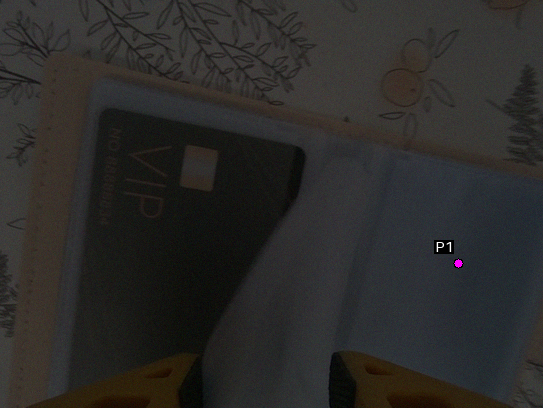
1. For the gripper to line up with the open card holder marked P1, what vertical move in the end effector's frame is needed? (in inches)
up by 0.4
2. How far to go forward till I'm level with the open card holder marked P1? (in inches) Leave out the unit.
1.3
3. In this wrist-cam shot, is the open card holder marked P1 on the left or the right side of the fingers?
right
